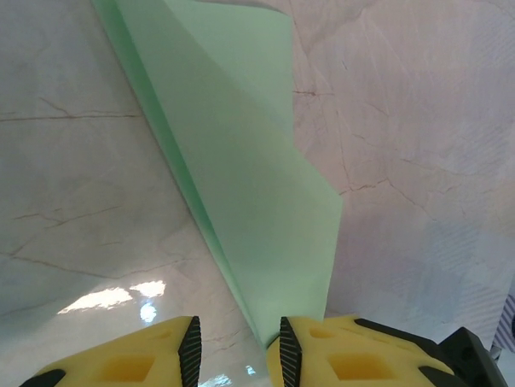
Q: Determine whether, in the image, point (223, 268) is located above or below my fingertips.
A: above
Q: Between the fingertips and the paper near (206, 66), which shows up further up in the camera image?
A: the paper near (206, 66)
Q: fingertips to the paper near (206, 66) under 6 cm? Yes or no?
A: no
